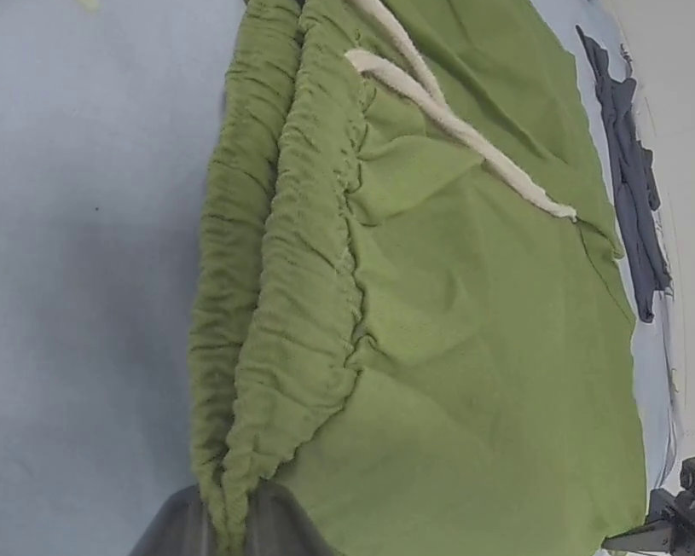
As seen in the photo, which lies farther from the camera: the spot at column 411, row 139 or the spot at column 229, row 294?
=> the spot at column 411, row 139
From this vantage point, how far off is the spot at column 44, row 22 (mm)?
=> 87mm
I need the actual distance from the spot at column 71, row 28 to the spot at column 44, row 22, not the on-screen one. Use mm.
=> 8mm
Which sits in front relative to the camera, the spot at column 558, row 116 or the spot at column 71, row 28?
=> the spot at column 71, row 28
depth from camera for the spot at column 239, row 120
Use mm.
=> 118mm
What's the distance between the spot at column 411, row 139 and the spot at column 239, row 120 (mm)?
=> 69mm
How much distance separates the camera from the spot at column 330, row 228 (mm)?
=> 116mm
